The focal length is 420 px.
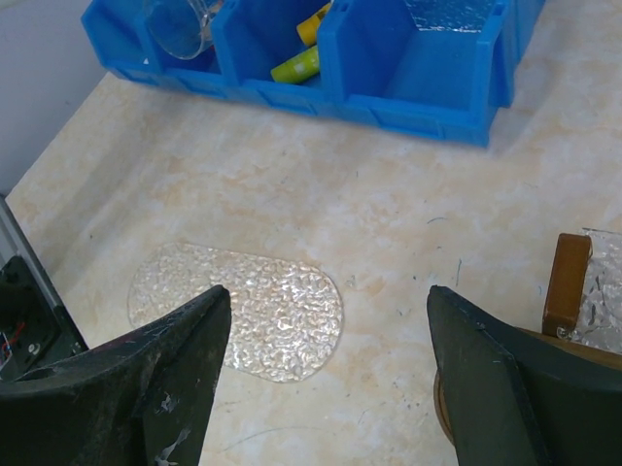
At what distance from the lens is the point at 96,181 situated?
2.200 feet

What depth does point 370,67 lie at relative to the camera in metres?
0.43

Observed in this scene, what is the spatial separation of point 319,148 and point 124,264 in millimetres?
299

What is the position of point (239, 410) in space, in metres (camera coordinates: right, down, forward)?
(-0.068, 0.171, 0.409)

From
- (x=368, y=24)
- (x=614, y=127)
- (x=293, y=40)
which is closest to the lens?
(x=614, y=127)

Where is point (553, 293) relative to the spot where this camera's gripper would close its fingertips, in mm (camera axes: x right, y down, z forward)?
(144, 16, 102)

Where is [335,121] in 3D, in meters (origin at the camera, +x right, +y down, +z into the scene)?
(0.030, -0.129, 0.487)

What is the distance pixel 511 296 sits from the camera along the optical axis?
13.00 inches

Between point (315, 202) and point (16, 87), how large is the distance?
0.63 metres

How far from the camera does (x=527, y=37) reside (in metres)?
0.40

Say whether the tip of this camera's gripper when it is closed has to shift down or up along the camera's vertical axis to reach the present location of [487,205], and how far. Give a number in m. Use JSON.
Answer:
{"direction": "up", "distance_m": 0.046}

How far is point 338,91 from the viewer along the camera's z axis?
16.14 inches

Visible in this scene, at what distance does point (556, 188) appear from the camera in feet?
1.13

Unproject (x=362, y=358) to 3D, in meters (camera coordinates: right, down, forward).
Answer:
(0.047, 0.112, 0.370)

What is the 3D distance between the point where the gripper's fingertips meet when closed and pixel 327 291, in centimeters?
26.4

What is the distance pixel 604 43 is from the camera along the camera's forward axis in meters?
0.37

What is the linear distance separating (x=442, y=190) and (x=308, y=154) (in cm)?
16.7

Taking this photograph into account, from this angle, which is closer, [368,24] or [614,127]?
[614,127]

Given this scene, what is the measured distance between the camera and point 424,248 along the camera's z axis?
1.248 feet

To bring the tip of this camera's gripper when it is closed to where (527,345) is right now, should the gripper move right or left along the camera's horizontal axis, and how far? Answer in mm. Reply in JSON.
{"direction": "right", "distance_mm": 40}

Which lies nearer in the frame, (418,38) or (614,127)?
(614,127)

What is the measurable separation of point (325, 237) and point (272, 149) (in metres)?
0.15

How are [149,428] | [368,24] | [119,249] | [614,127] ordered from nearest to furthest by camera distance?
[149,428] → [614,127] → [368,24] → [119,249]

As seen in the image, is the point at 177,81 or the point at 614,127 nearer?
the point at 614,127

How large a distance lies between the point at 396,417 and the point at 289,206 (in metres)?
0.24

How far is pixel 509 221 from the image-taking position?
0.35m

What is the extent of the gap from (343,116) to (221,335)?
1.162 ft
